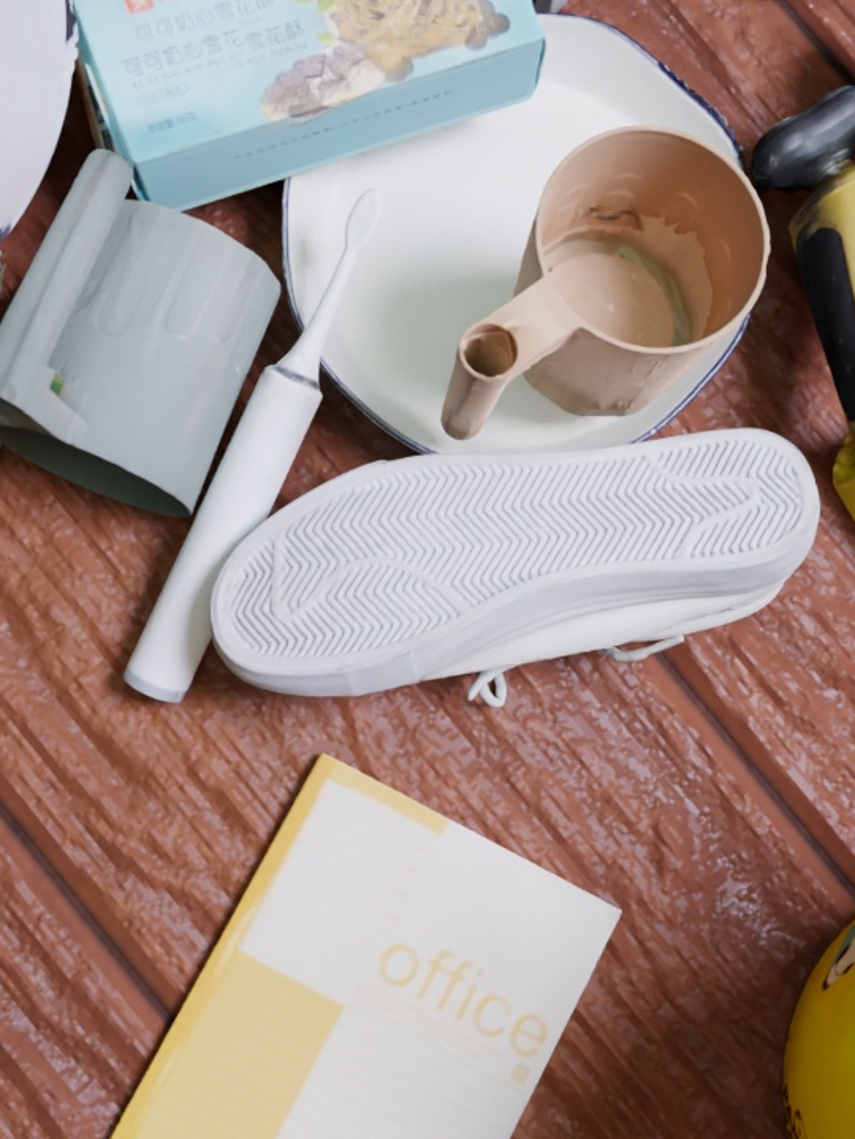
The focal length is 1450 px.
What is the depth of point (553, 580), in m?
0.55
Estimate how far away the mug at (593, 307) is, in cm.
55.1
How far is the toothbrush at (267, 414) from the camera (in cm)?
58.2
